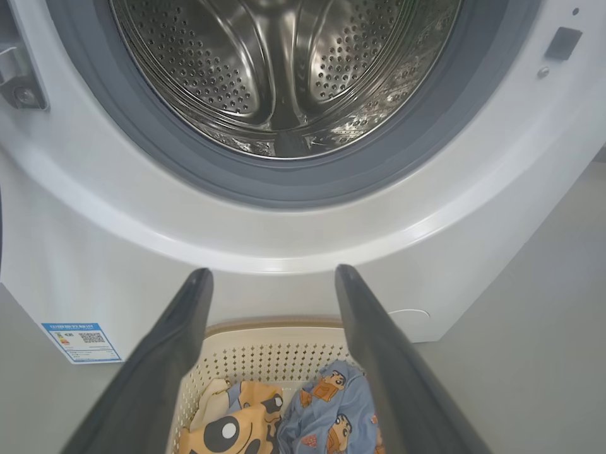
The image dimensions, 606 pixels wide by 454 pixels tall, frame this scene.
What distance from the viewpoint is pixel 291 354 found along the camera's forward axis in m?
0.431

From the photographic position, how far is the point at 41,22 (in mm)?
172

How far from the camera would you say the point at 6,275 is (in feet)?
0.895

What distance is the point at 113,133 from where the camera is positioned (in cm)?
22.8

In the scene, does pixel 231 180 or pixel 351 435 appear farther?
pixel 351 435

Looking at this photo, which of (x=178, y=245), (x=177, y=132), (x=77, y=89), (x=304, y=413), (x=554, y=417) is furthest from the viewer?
(x=554, y=417)

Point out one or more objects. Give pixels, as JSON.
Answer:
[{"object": "steel perforated drum", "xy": [283, 70]}]

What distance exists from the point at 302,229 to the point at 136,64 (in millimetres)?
215

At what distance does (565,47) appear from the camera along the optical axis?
0.805 ft

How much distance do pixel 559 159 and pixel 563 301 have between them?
1.773 ft

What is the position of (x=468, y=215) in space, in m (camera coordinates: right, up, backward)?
(0.172, 0.012, -0.335)

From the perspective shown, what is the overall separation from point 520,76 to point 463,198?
119 millimetres

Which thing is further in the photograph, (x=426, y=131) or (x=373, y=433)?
(x=373, y=433)

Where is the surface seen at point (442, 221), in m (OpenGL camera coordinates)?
(0.148, 0.007, -0.339)

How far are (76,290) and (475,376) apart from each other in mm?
593

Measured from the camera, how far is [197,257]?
0.314 m

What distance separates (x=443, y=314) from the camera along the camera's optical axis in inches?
19.09

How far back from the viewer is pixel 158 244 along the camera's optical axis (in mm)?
294
